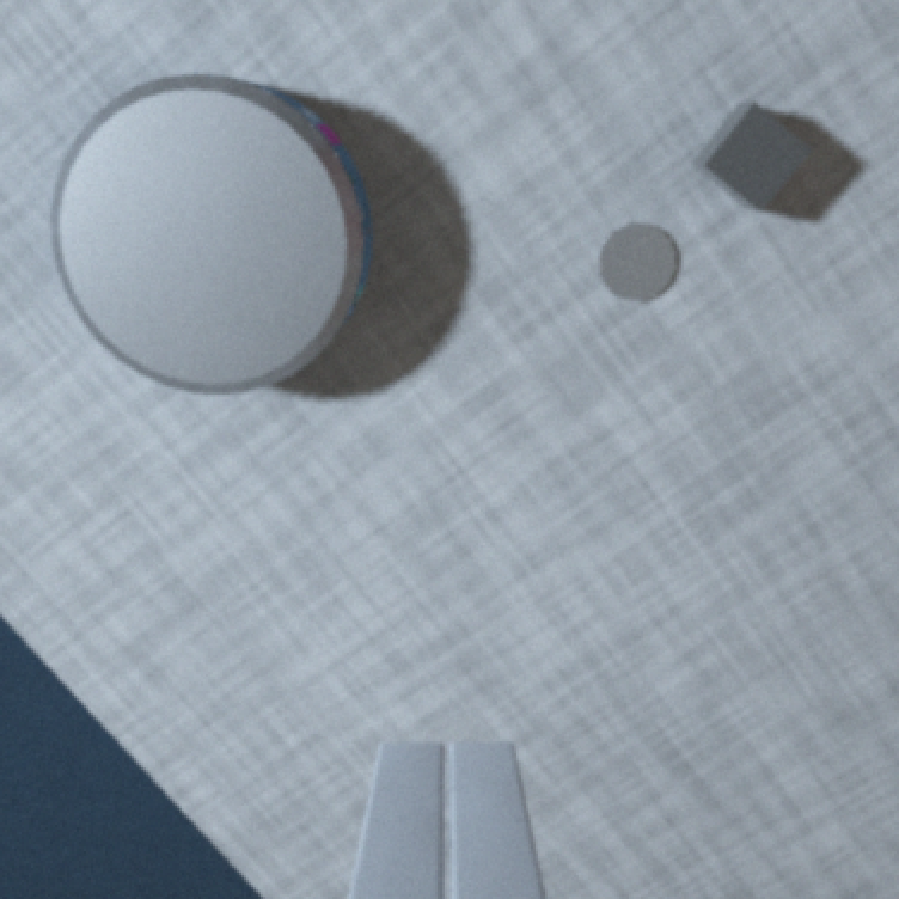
<question>What lateral offset separates the can from the gripper's fingertips? [centimetres] Round it.</question>
<answer>left 6</answer>
<question>How far are you from the coin? Measure from the fingertips. [centimetres] Round it.</question>
<answer>21</answer>
<question>Looking at the wrist camera feed, what's the up/down separation between the block and the gripper's pointing line? [centimetres] Round it.</question>
<answer>up 8</answer>
<question>If the gripper were to line up with the block, would it shift left or right?</question>
<answer>right</answer>
<question>Estimate the left/right move needed to align the gripper with the spot at pixel 115,699. [centimetres] Round it.</question>
<answer>left 11</answer>
<question>Would you say the end effector should go up or down, in its camera view, to point directly at the can?</question>
<answer>up</answer>
